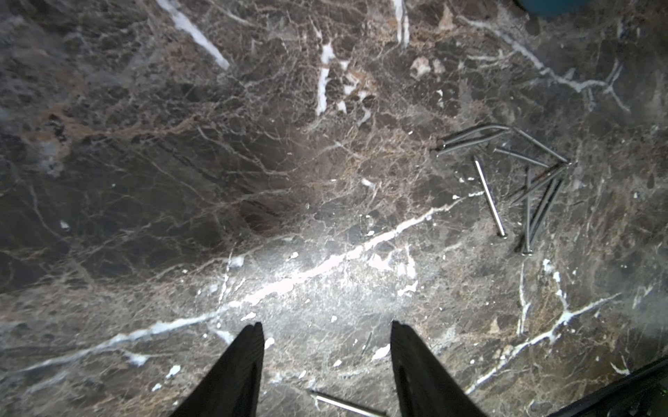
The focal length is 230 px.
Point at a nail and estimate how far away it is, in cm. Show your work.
Pixel: (495, 213)
Opposite edges: (473, 157), (504, 238)
Size in pixels = √((504 − 473)² + (238 − 157)²) = 87 px
Physical size ≈ 7.4 cm
Distance = focal length × physical size / size in pixels = 230 × 7.4 / 87 = 19.6 cm
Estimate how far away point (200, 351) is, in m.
0.140
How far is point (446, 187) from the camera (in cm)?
18.0
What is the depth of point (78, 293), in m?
0.118
